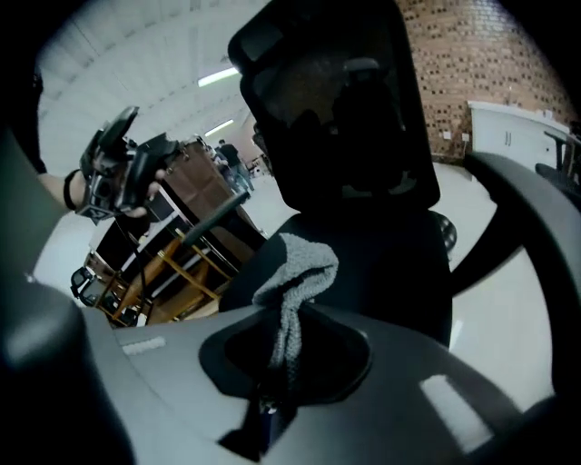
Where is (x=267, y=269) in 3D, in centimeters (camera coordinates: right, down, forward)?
(-6.4, 10.3, 37.6)

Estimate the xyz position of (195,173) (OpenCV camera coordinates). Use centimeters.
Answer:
(-53.9, -34.1, 65.5)

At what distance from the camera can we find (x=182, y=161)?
1.920 ft

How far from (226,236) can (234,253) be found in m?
0.141

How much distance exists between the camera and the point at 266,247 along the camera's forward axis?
0.458m

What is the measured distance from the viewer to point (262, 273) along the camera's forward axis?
0.368 m

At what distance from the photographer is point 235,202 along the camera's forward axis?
38.6 cm

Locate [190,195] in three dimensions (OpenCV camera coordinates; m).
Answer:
(-0.574, -0.213, 0.672)

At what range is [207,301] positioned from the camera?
2.972ft

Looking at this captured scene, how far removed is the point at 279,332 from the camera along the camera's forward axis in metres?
0.087

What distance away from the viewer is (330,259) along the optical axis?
0.329 feet

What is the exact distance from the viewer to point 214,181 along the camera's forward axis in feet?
2.376

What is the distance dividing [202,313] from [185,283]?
41.8cm

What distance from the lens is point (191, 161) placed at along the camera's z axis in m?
0.617
